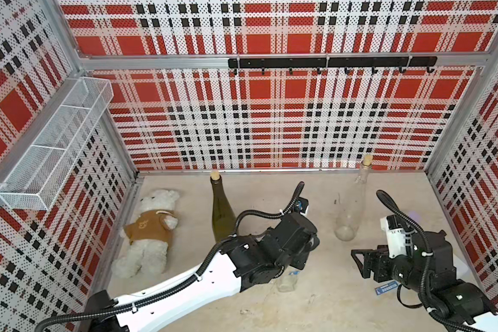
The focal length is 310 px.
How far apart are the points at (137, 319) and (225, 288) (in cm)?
12.9
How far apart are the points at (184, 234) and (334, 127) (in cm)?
65.5
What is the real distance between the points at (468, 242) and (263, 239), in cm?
84.5
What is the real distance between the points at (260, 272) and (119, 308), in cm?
20.7
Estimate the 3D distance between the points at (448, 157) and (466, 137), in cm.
11.9
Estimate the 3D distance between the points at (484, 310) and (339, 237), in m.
0.548
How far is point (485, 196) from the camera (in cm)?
97.1
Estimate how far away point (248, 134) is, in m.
1.162
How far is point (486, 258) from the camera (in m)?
0.967
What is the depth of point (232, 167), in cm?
129.1
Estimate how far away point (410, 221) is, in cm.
54.5
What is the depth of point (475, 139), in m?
1.010
